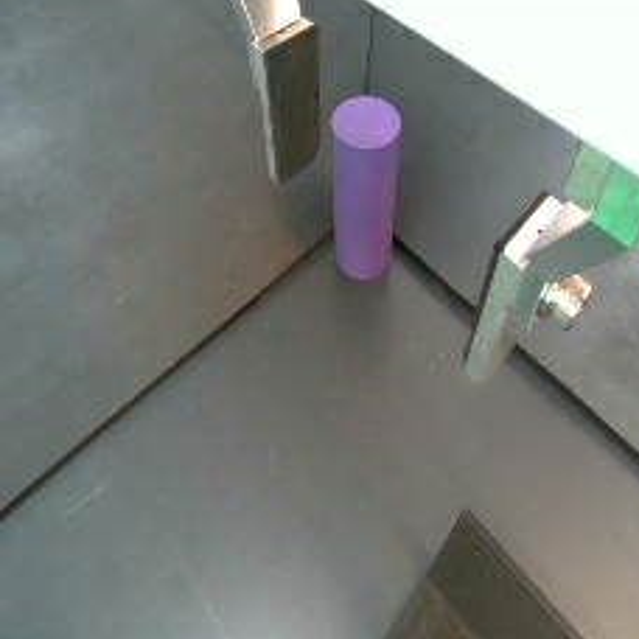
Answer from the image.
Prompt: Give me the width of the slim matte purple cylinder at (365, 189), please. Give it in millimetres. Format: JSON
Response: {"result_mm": 44}

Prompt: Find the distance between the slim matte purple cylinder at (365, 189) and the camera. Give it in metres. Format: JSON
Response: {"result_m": 0.320}

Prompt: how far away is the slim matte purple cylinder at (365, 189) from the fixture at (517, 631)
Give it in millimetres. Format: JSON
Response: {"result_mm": 231}

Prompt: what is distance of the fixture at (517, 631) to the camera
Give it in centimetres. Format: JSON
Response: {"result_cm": 23.4}

